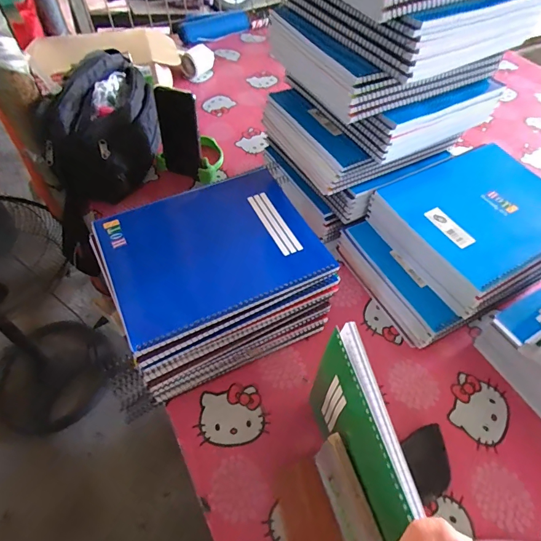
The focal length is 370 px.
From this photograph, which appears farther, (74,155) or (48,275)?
(48,275)

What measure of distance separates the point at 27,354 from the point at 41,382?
12.8 centimetres

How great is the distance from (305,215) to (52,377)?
1.24 meters

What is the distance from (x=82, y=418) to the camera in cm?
130.2

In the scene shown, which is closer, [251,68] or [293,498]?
[293,498]

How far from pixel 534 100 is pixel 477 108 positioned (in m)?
0.57

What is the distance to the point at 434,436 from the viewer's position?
0.44 m

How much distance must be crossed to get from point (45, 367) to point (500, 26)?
1.60 metres

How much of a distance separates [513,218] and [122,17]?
1.30 m

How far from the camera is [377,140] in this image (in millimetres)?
486

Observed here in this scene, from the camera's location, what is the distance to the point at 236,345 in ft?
1.49

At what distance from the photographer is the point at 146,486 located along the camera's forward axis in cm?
119.5

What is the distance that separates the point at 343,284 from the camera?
1.927 ft

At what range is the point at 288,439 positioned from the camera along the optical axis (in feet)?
1.47

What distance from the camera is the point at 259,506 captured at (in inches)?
16.37

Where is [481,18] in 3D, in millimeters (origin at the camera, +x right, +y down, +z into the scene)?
(224, -267, 395)

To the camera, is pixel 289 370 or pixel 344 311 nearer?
pixel 289 370

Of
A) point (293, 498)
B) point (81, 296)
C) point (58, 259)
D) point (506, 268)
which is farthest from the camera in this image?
point (81, 296)

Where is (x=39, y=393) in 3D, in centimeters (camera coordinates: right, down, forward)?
(-84.8, 44.9, 136.1)

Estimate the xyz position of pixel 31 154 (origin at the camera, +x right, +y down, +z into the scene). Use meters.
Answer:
(-0.399, -0.195, 0.622)

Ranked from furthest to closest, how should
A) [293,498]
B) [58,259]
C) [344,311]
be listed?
[58,259]
[344,311]
[293,498]

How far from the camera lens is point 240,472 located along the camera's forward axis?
434 mm

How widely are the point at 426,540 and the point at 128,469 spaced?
1.27 m
